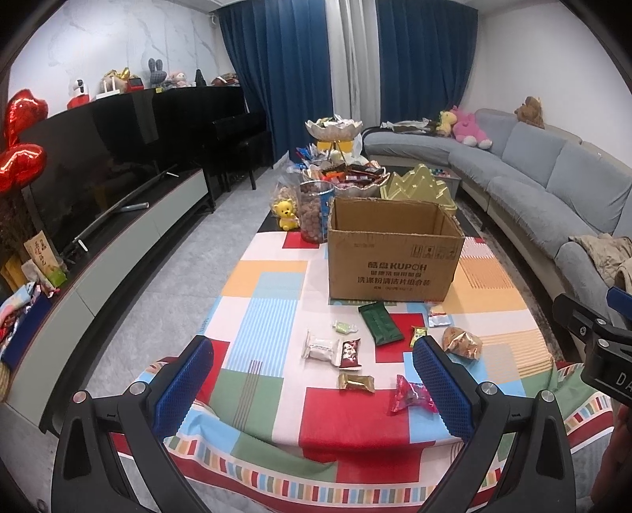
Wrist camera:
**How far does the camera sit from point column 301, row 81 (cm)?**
About 211.4 centimeters from the camera.

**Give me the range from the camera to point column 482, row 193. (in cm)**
Approximately 128.9 centimeters.

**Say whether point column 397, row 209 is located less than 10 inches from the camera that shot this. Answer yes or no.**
No.

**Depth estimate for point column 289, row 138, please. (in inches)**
101.3 inches from the camera.

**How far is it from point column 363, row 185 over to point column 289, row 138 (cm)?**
It comes to 231.1 centimeters.

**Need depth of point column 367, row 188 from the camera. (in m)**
Point column 367, row 188 sits about 0.656 meters away.

